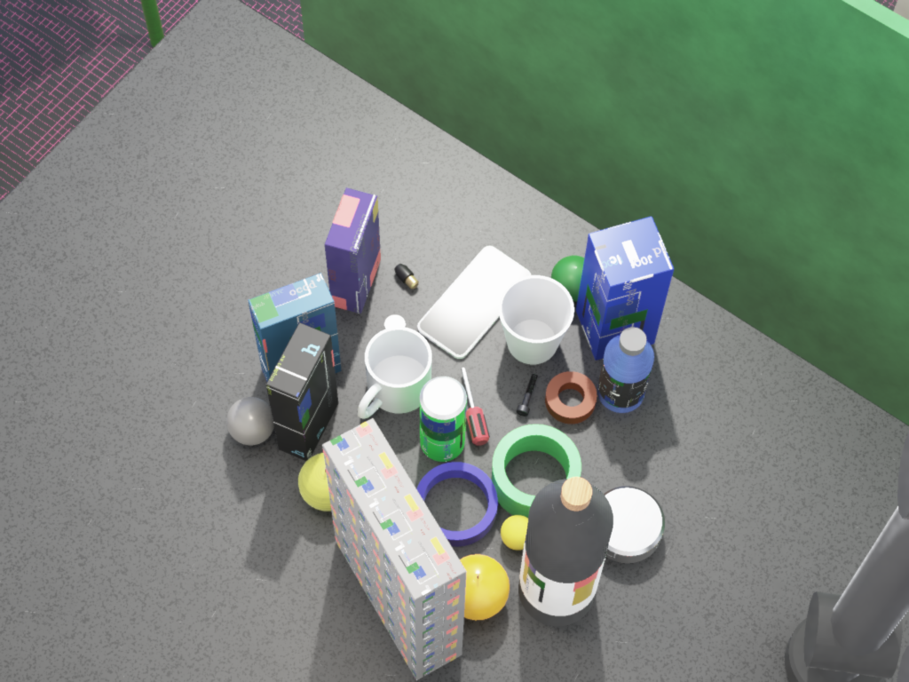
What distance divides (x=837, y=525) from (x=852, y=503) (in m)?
0.034

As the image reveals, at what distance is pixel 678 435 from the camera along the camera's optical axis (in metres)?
2.122

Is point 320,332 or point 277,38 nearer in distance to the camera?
point 320,332

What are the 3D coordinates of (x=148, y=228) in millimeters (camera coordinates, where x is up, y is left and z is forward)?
(141, 385, 2236)

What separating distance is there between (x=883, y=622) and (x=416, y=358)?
0.661 metres

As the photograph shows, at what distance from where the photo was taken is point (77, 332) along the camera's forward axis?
85.49 inches

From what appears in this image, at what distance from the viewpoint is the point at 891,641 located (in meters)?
1.860

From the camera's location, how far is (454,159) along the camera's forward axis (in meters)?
2.287

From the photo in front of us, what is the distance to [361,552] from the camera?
1904mm

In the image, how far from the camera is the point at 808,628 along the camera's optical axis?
1924mm

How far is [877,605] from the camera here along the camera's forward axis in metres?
1.735

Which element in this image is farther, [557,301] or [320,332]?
[557,301]

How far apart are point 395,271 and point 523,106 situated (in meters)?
0.415

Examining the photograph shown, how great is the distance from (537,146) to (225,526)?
0.795 metres

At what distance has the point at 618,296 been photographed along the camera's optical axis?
201.8 cm

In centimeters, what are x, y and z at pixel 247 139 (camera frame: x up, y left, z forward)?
(26.0, 26.8, 229.6)

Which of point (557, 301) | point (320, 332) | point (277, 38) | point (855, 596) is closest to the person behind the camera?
point (855, 596)
